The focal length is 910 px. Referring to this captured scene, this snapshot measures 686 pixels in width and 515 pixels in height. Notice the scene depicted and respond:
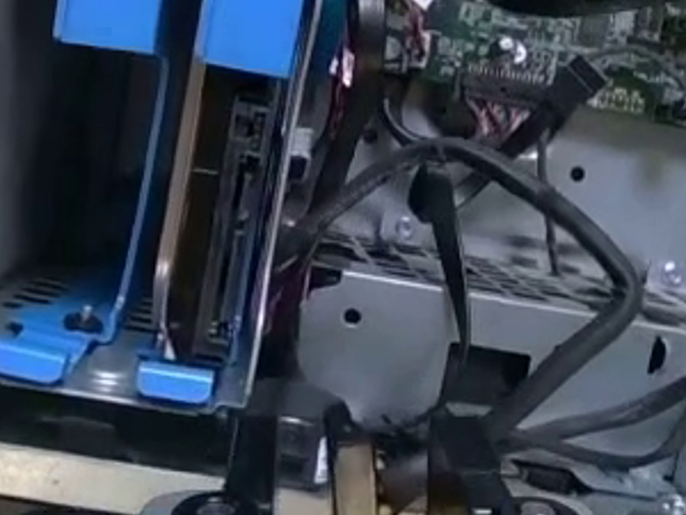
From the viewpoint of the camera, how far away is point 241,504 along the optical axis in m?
0.118

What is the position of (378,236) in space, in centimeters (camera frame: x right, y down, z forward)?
(1.3, -0.8, 33.5)

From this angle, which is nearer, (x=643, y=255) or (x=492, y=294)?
(x=492, y=294)

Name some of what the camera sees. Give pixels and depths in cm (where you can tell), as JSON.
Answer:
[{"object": "disk", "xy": [209, 209], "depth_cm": 19.7}, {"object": "black cables", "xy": [456, 262]}]

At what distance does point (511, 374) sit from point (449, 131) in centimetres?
10.0

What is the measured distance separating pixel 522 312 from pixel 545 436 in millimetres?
34

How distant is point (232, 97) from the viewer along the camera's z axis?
19.4 cm

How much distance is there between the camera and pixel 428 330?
260mm

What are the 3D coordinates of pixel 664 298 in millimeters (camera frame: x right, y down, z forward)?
(115, 14, 334)

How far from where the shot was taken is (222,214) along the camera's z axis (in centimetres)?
19.8

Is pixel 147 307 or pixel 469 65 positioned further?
pixel 469 65

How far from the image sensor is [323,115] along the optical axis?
0.250 meters

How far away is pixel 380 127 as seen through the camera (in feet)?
1.105

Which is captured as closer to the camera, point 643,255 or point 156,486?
point 156,486

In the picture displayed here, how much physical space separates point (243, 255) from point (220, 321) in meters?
0.016

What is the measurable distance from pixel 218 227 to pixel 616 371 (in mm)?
132

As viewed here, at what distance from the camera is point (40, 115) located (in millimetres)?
248

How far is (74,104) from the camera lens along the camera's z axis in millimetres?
292
